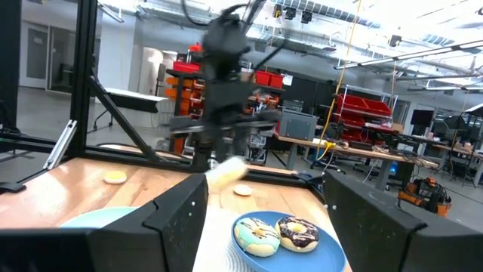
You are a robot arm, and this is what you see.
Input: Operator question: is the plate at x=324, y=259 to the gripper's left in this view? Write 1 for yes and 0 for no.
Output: 0
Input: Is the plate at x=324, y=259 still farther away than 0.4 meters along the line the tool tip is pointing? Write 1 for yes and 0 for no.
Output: 0
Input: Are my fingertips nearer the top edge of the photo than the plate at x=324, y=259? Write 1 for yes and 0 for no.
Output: 1
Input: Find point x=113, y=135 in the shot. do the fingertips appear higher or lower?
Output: lower
